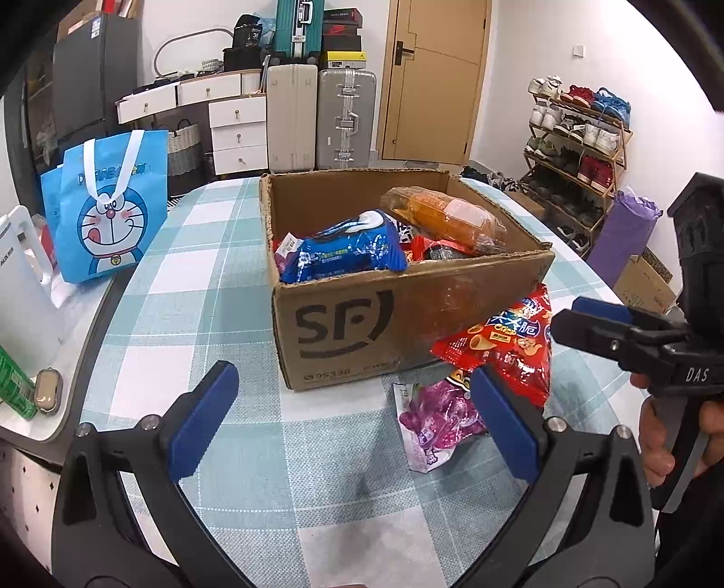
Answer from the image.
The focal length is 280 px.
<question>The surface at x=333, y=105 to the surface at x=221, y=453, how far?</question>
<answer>Around 187.1 centimetres</answer>
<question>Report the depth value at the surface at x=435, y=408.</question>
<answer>Around 16.5 centimetres</answer>
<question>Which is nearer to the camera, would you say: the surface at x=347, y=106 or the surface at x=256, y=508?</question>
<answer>The surface at x=256, y=508</answer>
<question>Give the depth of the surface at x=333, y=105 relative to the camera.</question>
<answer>Around 152.7 centimetres</answer>
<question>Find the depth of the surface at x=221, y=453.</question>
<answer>Around 16.6 centimetres</answer>
